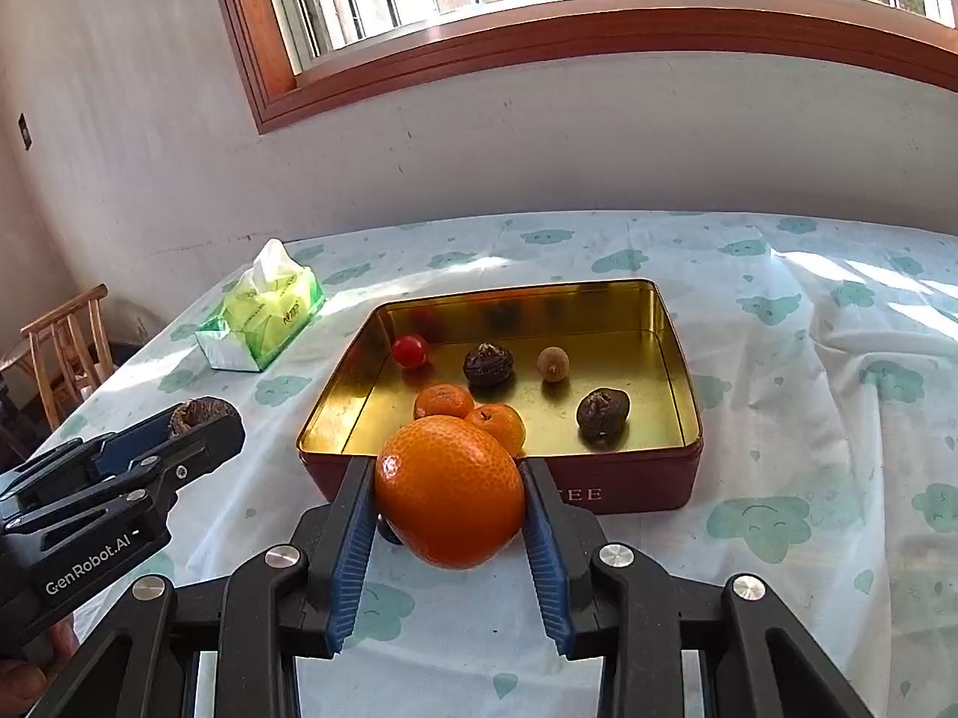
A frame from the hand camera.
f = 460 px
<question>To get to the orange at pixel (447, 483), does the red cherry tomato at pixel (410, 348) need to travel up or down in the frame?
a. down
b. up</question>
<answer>a.</answer>
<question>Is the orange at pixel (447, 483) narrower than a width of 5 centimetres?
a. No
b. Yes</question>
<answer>b.</answer>
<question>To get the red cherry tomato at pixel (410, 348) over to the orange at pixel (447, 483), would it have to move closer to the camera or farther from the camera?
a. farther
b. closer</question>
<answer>b.</answer>
